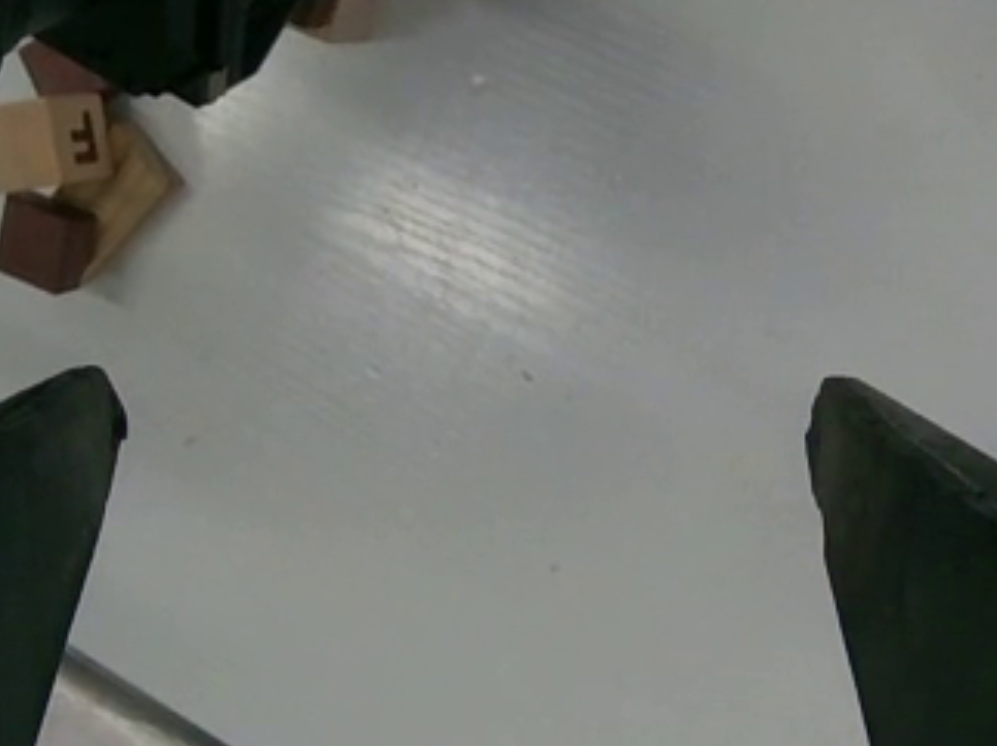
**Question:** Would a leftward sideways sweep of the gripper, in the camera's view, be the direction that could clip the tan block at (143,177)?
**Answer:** yes

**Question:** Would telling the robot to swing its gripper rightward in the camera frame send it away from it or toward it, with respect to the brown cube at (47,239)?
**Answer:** away from it

